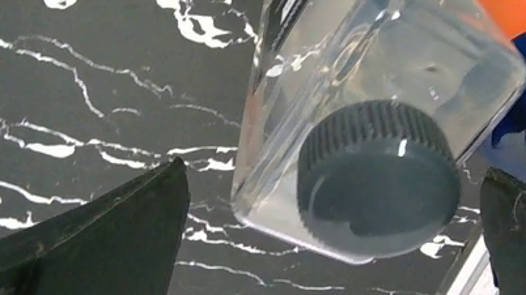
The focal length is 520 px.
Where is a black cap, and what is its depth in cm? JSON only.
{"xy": [378, 189], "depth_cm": 10.6}
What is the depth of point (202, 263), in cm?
37.1
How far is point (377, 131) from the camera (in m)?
0.103
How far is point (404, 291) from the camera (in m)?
0.402
